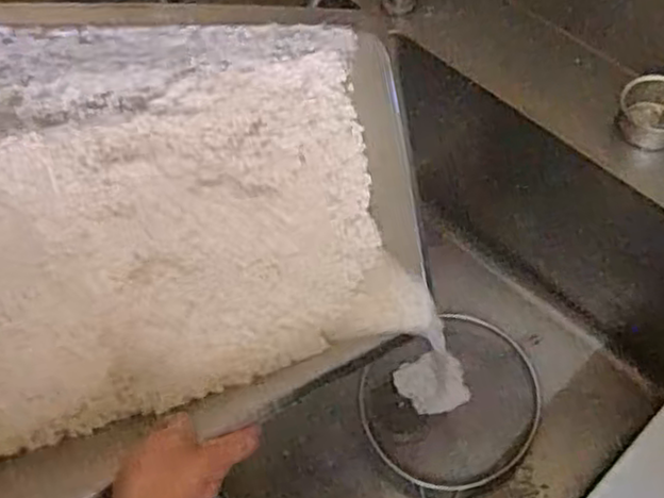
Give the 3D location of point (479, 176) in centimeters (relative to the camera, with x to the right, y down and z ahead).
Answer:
(20.7, -9.9, 105.3)

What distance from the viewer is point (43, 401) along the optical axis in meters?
0.592

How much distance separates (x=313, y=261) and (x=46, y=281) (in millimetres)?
255

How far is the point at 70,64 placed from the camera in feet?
2.039

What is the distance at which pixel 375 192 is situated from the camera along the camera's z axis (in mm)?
824

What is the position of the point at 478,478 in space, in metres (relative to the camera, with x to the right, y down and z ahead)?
(0.179, 0.280, 0.894)

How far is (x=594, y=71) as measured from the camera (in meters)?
0.829

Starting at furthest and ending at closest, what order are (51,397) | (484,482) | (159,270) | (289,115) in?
(484,482)
(289,115)
(159,270)
(51,397)

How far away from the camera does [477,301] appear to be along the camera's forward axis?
3.332 feet

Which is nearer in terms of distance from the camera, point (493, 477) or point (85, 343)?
point (85, 343)

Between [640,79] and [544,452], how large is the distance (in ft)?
1.482

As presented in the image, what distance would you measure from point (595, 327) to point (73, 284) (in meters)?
0.680

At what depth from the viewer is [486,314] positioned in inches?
39.75

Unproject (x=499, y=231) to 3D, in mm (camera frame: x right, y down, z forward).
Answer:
(237, -22, 1054)

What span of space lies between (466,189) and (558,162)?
0.130 m

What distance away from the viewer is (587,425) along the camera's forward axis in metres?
0.927

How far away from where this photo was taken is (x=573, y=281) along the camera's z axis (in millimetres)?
1020

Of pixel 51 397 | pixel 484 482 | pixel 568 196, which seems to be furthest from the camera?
pixel 568 196

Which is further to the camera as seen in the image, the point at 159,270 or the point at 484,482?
the point at 484,482

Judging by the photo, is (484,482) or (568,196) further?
(568,196)

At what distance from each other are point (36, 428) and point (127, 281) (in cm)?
13.5

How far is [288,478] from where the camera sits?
932 millimetres

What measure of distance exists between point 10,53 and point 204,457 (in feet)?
1.005
